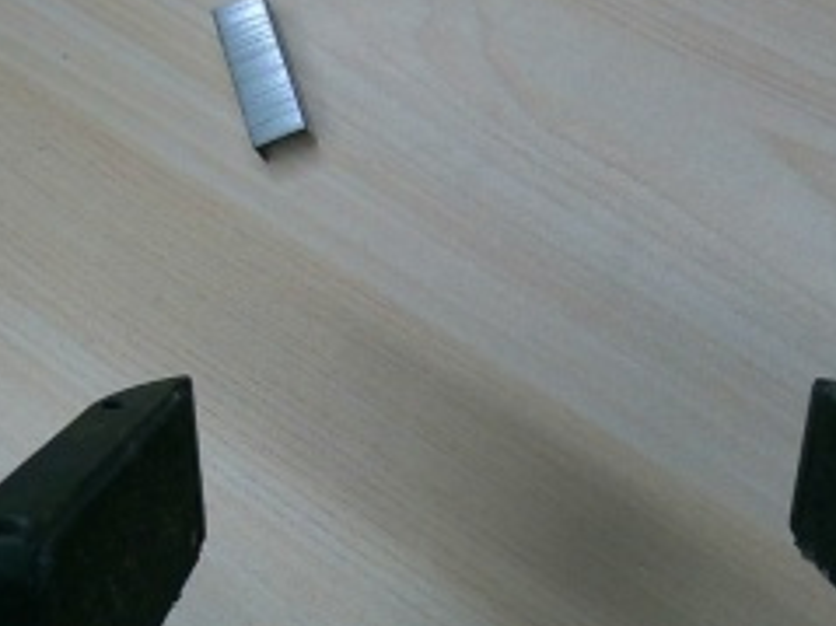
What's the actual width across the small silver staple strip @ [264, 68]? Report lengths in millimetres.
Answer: 13
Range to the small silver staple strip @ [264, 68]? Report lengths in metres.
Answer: 0.164
